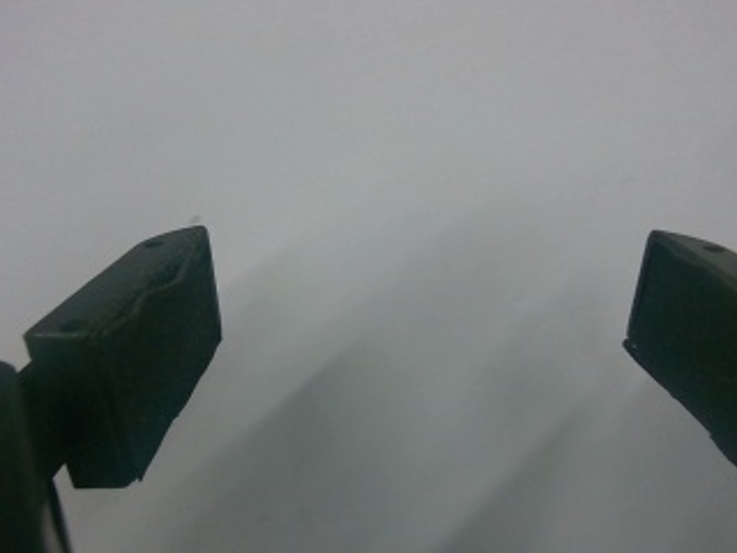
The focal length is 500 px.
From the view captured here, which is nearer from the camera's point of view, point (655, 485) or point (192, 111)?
point (655, 485)

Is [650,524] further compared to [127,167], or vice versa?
[127,167]

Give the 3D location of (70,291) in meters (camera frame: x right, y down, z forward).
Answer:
(-0.080, 0.004, 0.137)

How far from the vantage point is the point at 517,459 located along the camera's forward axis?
4.15 inches

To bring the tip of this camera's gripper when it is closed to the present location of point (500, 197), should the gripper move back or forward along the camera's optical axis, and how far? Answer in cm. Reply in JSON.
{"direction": "forward", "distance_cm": 3.2}

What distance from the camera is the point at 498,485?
10.3cm

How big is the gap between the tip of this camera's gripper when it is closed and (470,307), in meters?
0.018

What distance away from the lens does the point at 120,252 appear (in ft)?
0.474

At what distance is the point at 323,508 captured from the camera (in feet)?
0.344

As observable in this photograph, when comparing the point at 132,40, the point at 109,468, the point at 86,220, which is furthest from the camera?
the point at 132,40

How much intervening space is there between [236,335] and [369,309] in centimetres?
3.4

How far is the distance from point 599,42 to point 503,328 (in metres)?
0.123

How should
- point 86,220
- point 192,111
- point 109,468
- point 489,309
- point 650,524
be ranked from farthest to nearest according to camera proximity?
point 192,111
point 86,220
point 489,309
point 650,524
point 109,468

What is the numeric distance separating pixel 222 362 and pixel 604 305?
0.096 m

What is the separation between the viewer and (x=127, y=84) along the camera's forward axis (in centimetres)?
18.9

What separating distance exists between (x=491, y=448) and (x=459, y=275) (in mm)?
45

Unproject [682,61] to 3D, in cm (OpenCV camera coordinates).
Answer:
(10.9, -7.4, 16.6)

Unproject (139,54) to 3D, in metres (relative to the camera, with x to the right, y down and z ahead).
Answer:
(-0.090, -0.088, 0.199)

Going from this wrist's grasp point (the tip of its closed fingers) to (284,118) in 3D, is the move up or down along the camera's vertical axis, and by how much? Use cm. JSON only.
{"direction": "up", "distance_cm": 6.0}

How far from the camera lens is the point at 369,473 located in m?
0.108

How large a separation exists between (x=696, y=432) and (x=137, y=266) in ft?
0.380

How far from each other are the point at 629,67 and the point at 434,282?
0.360ft

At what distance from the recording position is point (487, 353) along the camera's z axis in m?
0.119

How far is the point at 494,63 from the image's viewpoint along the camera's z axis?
6.91 inches

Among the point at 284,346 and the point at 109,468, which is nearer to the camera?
the point at 109,468

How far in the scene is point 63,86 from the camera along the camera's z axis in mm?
192

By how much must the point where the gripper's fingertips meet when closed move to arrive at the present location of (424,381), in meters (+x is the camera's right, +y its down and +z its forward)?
(-0.002, 0.018, 0.005)
